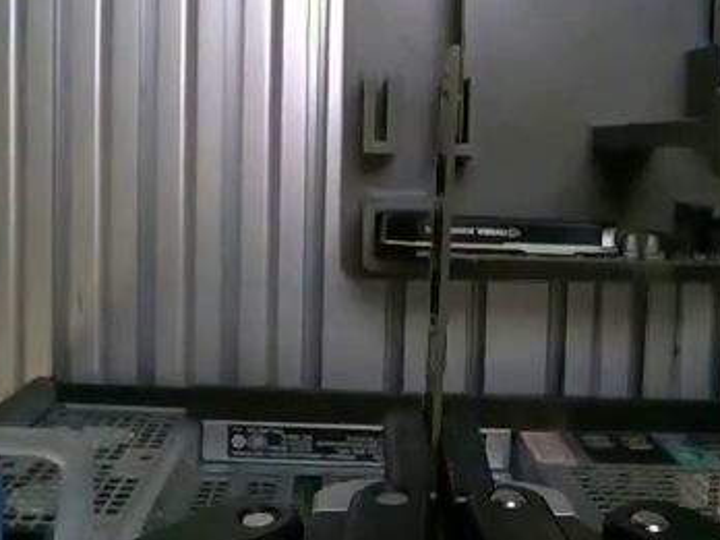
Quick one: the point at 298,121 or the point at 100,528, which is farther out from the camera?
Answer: point at 298,121
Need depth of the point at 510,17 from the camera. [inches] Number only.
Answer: 14.5
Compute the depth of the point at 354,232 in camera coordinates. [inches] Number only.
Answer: 15.2
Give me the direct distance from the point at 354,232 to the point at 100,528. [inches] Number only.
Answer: 6.8
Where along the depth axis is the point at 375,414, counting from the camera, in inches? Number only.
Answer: 15.2
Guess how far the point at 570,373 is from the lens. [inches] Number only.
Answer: 15.7
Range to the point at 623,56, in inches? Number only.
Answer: 14.7
